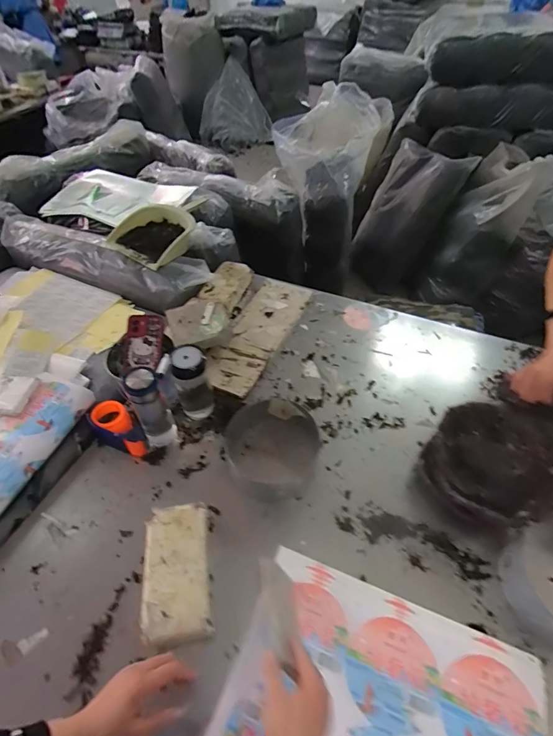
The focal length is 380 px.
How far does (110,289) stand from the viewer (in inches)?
46.42

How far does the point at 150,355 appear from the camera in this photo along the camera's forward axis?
81.7 cm

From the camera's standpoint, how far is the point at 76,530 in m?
0.72

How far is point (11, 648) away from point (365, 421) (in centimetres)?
74.4

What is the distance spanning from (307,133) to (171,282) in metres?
1.16

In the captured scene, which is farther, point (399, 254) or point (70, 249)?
point (399, 254)

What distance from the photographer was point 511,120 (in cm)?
187.8

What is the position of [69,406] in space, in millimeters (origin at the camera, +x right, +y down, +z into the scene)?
(-447, 84, 822)

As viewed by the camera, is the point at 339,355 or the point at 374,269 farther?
the point at 374,269

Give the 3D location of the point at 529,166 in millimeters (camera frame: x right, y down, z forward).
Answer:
(1016, -809, 1526)

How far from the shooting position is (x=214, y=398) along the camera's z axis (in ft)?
2.92

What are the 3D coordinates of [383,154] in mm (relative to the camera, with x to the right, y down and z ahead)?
(645, -1287, 2287)

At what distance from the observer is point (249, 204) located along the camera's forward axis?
4.750 ft

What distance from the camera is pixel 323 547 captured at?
689mm

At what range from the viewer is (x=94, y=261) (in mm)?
1206

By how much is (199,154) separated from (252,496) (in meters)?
1.63

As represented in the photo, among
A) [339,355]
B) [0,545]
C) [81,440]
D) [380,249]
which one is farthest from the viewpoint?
[380,249]

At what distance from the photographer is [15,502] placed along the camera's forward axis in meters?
0.76

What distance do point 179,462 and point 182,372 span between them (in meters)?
0.20

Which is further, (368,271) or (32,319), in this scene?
(368,271)

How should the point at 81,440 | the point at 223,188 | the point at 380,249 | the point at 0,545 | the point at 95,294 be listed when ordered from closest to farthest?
the point at 0,545 < the point at 81,440 < the point at 95,294 < the point at 223,188 < the point at 380,249

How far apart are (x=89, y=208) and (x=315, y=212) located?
0.84 m

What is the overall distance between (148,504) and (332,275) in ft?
5.32
